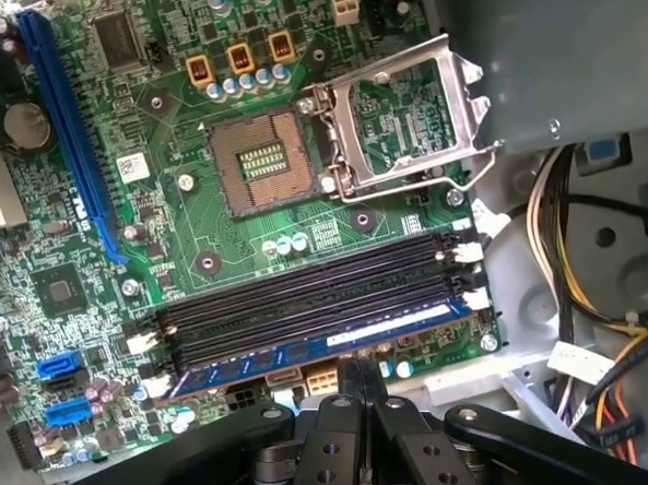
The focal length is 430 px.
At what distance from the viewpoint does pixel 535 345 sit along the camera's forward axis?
21.6 cm

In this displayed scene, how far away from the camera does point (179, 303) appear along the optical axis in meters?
0.199

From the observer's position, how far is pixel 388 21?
0.616ft

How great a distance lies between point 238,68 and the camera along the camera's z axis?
0.186m

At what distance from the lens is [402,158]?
0.180m

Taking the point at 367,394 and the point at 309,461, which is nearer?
the point at 309,461

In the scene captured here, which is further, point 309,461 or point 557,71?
point 557,71

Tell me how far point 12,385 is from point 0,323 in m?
0.031

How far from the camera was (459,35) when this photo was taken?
0.180 metres

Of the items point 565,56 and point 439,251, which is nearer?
point 565,56

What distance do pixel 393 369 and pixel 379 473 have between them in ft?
0.317

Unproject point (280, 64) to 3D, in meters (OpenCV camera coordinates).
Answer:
(-0.018, -0.074, 0.183)

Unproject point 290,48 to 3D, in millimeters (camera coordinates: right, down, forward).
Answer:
(-14, -81, 183)

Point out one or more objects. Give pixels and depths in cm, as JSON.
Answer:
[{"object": "ram", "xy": [338, 342], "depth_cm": 18.1}]

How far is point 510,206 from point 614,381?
3.41 inches

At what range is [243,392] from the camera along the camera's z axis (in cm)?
20.0

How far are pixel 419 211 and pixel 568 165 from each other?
6.5 cm

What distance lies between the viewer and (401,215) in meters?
0.199
